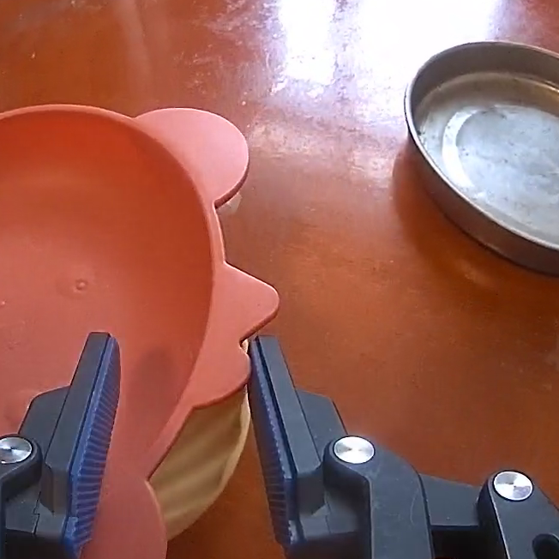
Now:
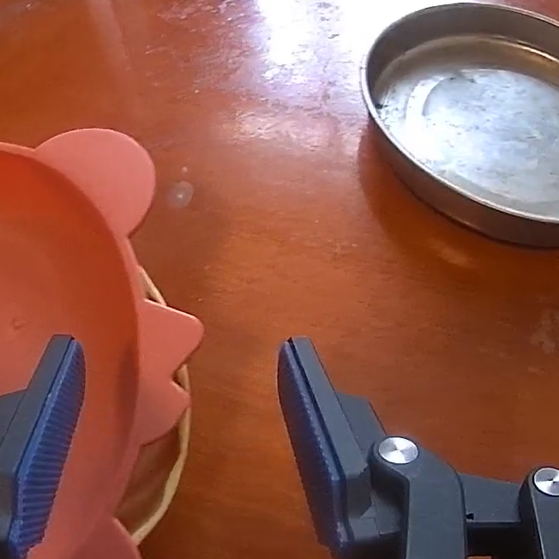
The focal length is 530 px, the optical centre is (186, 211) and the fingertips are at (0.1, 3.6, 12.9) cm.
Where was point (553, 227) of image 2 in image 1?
out of view
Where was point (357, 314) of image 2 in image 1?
[388, 325]
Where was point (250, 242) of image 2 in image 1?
[290, 252]
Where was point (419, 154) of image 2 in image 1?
[454, 181]
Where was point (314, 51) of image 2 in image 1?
[354, 74]
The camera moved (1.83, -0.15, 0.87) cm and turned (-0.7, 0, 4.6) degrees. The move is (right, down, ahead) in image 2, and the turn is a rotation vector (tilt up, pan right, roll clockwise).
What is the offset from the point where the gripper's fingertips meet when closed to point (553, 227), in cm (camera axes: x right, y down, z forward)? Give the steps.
Same point in image 1: out of view, so can't triangulate
Estimated depth ≈ 14.5 cm
Right of the camera ≈ 12.2 cm
Down from the camera ≈ 0.5 cm
From the fingertips = (right, down, depth) − fingertips = (12.2, 0.5, 14.5) − (0.1, 3.6, 12.9) = (12.1, -3.1, 1.6) cm
Would closing now pinch that exact spot? no
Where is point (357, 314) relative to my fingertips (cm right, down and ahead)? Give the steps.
Same point in image 1: (388, 325)
Lens distortion: too large to triangulate
Estimated depth ≈ 16.6 cm
Right of the camera ≈ 5.6 cm
Down from the camera ≈ 3.4 cm
From the fingertips = (right, down, depth) − fingertips = (5.6, 3.4, 16.6) − (0.1, 3.6, 12.9) = (5.5, -0.2, 3.7) cm
Would closing now pinch that exact spot? no
